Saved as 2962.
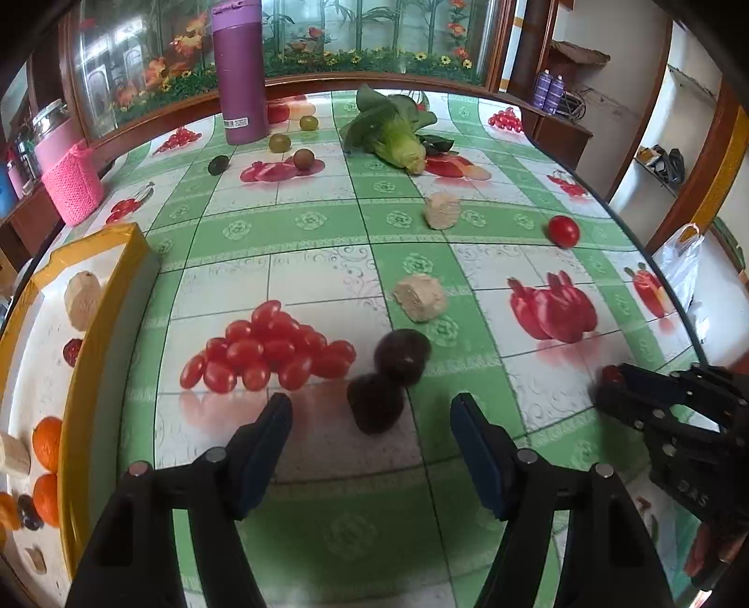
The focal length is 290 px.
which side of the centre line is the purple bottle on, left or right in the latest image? left
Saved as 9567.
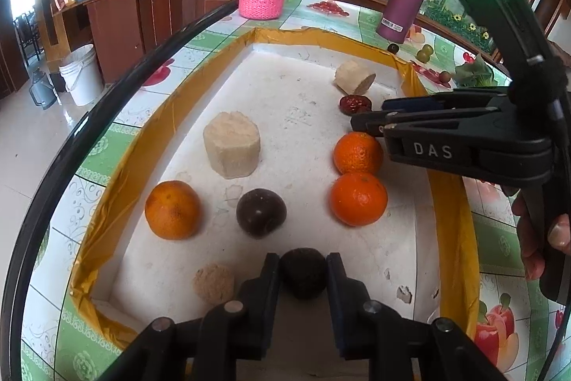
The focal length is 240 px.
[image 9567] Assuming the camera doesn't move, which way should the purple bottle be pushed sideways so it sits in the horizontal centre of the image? left
